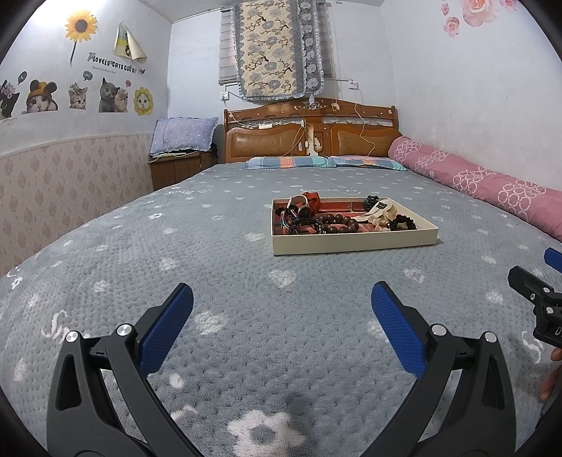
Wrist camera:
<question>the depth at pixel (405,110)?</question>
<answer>around 1.683 m</answer>
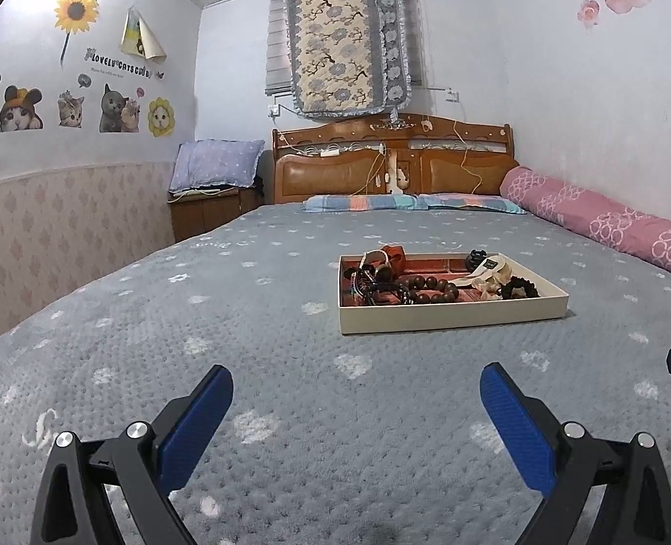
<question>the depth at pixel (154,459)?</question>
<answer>around 0.058 m</answer>
